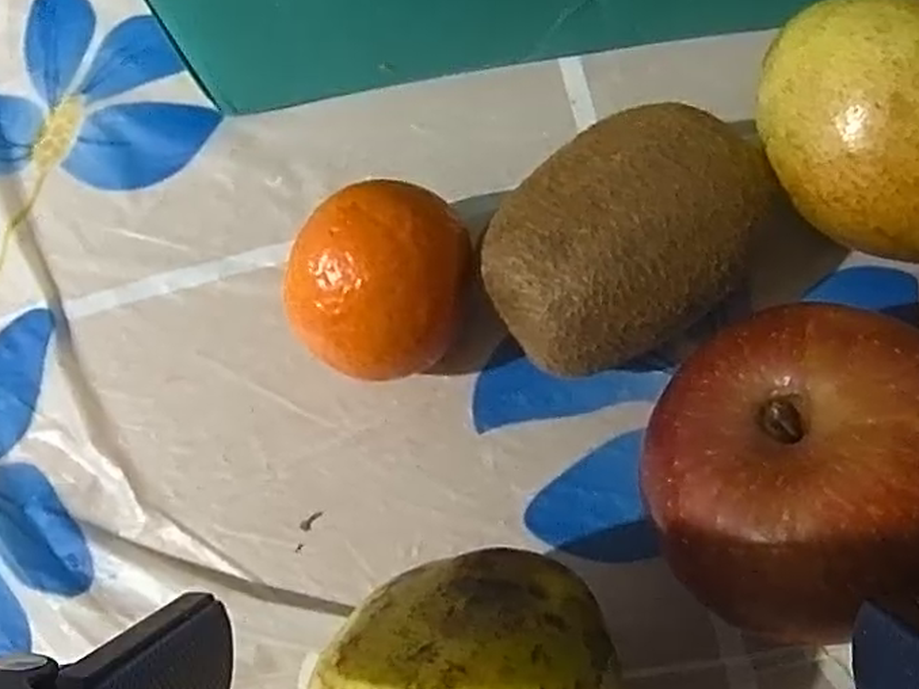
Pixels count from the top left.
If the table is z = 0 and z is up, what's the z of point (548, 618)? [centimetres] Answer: 5.2
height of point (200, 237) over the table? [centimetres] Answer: 0.0
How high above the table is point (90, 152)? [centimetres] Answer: 0.0
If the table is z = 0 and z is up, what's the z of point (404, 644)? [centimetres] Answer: 5.4
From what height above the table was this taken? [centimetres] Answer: 21.9
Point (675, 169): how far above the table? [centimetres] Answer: 3.8
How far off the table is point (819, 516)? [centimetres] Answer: 5.3
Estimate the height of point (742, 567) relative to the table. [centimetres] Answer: 4.5
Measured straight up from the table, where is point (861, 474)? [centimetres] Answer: 5.5
